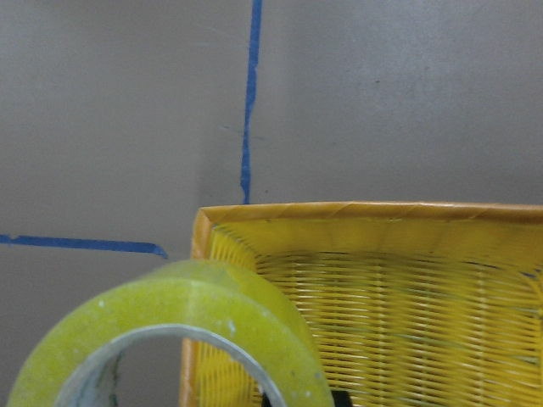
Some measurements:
Could you check which is nearer to the camera, point column 40, row 33 or point column 249, row 253?
A: point column 249, row 253 B: point column 40, row 33

A: point column 249, row 253

Could you check which is nearer to the camera, point column 417, row 286 or point column 272, row 90?
A: point column 417, row 286 B: point column 272, row 90

A: point column 417, row 286

Could you check which is nearer to the camera, point column 152, row 286 or point column 82, row 32?
A: point column 82, row 32 B: point column 152, row 286

B: point column 152, row 286

how far between point column 82, row 32 and point column 152, row 286
A: 8.4 inches B: 18.1 inches

B: 18.1 inches

So how far away from us is point column 410, row 72 in this picture?
A: 62.5 inches B: 13.5 inches C: 29.1 inches

B: 13.5 inches

Tell me how far it is between point column 272, row 90 and point column 417, row 286.
A: 4.2 inches B: 8.8 inches C: 2.0 inches

B: 8.8 inches

Measure the straight-line distance from point column 410, row 72 to point column 249, row 253.
A: 14.3 inches B: 8.3 inches

B: 8.3 inches

